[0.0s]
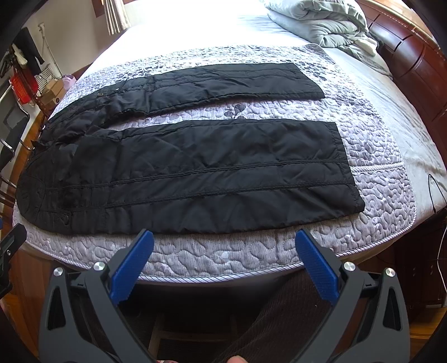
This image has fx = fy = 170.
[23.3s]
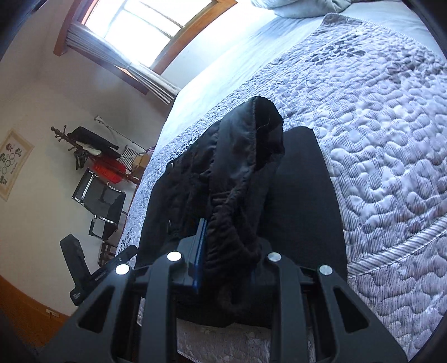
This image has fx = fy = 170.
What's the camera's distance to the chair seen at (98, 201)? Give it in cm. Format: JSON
{"result_cm": 168.0}

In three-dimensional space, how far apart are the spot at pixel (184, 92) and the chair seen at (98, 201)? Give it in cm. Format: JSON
{"result_cm": 161.8}

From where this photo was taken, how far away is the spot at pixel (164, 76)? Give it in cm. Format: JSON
{"result_cm": 181.8}

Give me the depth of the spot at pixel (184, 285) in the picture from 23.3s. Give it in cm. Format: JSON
{"result_cm": 6.2}

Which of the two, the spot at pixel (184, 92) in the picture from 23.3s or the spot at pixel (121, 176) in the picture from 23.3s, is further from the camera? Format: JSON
{"result": "spot at pixel (121, 176) in the picture from 23.3s"}

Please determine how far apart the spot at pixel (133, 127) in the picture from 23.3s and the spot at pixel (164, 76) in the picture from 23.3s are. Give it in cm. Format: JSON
{"result_cm": 105.2}

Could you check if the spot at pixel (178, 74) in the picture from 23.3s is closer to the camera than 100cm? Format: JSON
{"result": false}

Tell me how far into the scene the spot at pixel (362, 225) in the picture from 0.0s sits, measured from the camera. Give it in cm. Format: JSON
{"result_cm": 23.9}

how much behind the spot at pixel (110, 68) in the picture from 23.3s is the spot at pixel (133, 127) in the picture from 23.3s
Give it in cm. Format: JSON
{"result_cm": 84.8}

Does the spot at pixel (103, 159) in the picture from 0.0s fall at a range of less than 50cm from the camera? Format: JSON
{"result": true}

